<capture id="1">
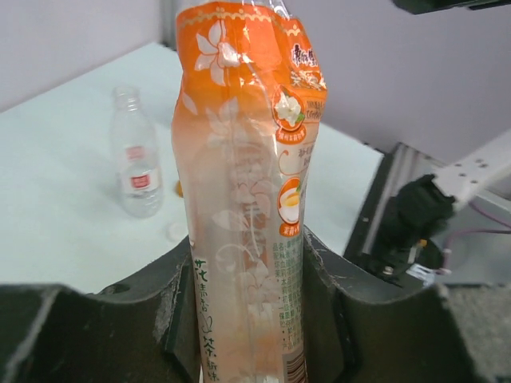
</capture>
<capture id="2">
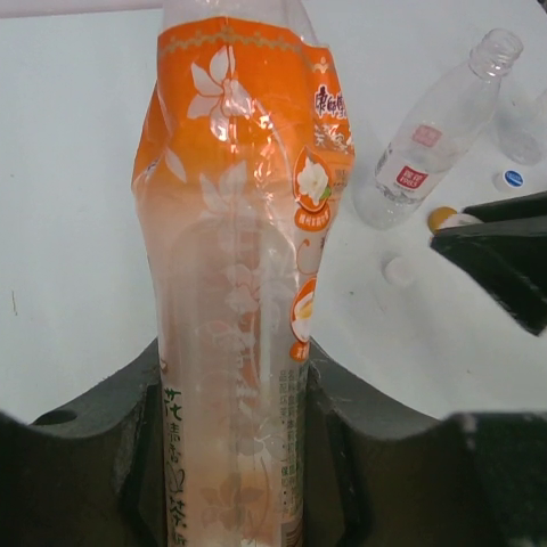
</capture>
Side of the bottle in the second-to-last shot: left.
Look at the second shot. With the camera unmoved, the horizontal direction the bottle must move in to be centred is left.
